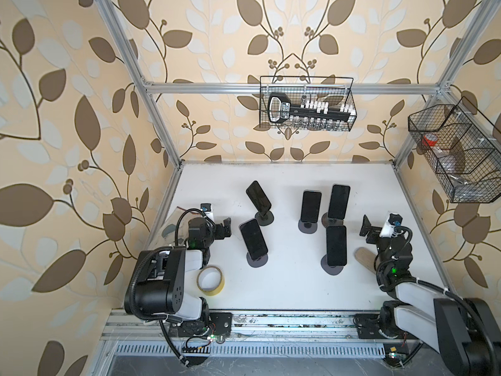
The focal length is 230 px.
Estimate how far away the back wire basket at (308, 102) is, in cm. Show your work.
Actual size ≈ 21.7 cm
Edge pixels: (307, 129), (308, 76)
Apparent size = √((308 − 307)² + (129 − 76)²) = 53 px
Distance = focal length × actual size ÷ apparent size = 230 × 21.7 ÷ 53 = 94.2 cm
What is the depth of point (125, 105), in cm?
85.0
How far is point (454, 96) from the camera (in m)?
0.876
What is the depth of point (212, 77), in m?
0.915
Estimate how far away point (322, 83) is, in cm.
92.3
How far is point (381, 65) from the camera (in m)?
0.875
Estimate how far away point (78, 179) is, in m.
0.655
